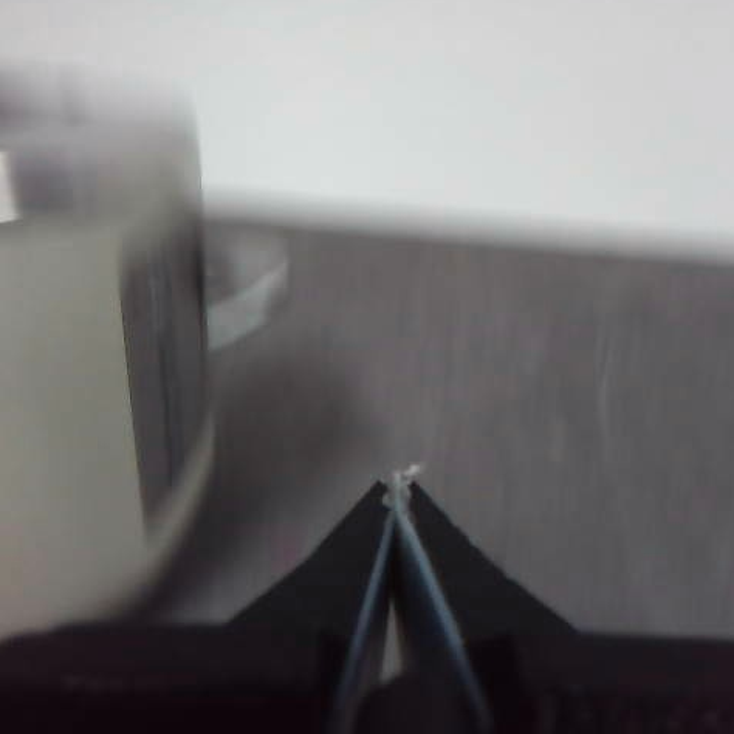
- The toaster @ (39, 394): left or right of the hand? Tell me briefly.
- Confirmed: left.
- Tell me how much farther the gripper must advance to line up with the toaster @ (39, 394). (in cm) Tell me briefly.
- 5.9 cm in the pointing direction.
